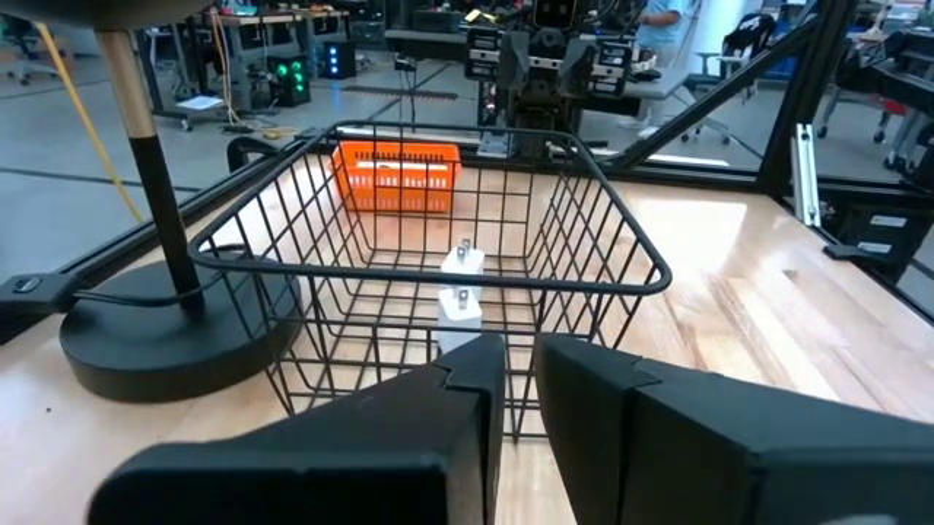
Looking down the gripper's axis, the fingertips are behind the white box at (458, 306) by 7.6 inches.
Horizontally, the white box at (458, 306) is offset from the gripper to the left.
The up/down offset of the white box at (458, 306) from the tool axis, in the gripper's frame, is 3.1 inches down.
